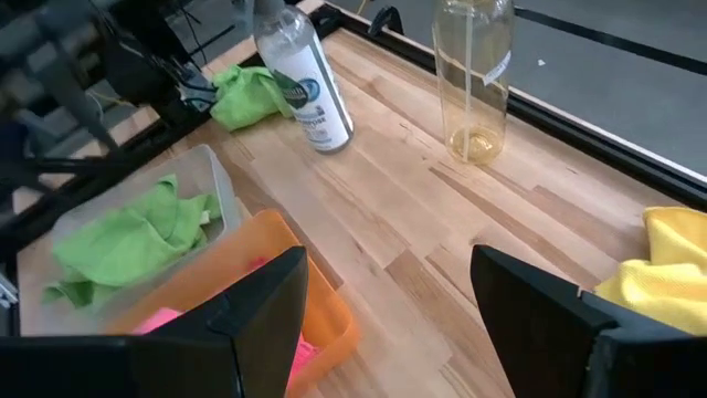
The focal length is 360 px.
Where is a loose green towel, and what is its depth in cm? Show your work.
Location: (249, 94)
Opposite edges: (239, 65), (253, 124)
Size in the image = √((253 - 239)² + (124 - 65)²) = 61 px
Actual size ≈ 10.8 cm
Depth = focal length · actual size / size in the image = 360 · 10.8 / 61 = 63.7 cm
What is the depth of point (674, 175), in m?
0.381
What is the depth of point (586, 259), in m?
0.371
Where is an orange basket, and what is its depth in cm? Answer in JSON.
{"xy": [326, 315], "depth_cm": 41.0}
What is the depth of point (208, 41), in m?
2.808
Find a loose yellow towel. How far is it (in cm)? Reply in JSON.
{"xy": [668, 265], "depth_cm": 30.8}
